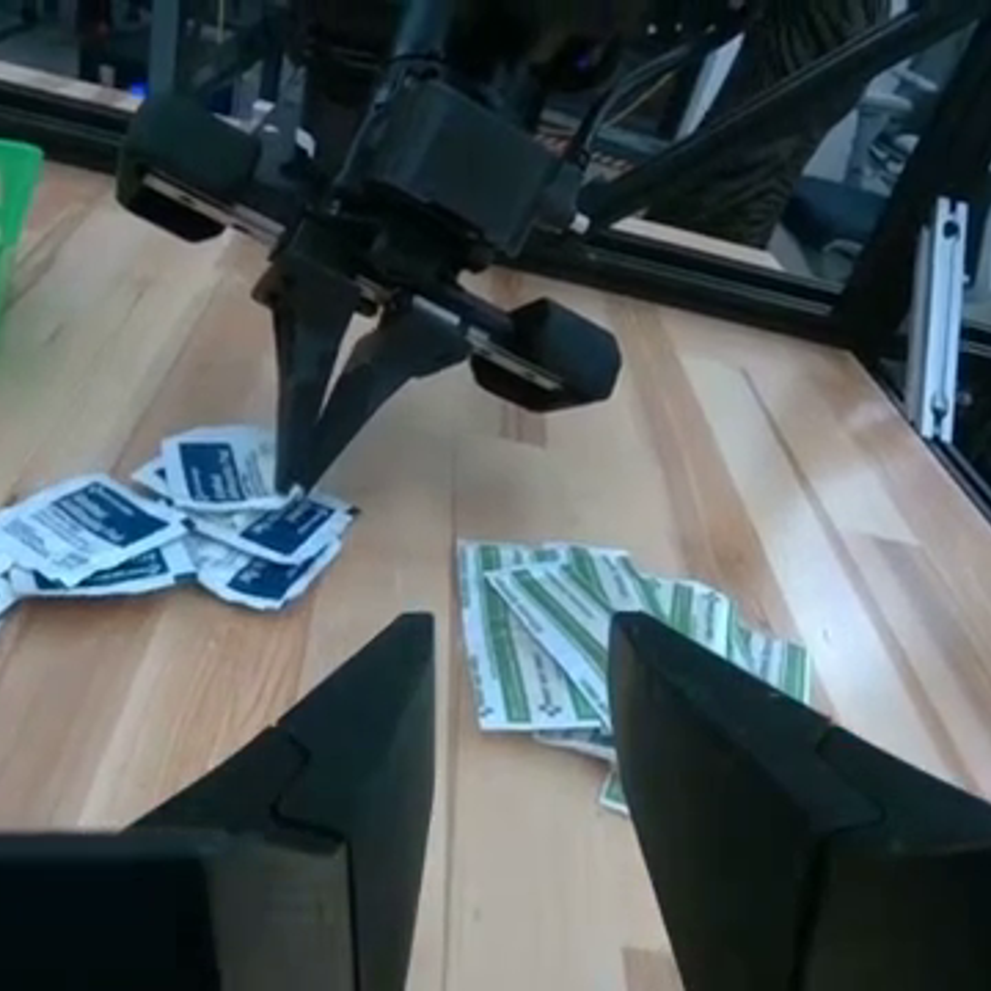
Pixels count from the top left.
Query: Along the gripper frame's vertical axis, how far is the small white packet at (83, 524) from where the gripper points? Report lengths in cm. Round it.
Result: Down: 5 cm
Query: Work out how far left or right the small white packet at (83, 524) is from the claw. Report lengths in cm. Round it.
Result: Left: 13 cm
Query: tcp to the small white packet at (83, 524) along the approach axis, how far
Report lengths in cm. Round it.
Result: 17 cm
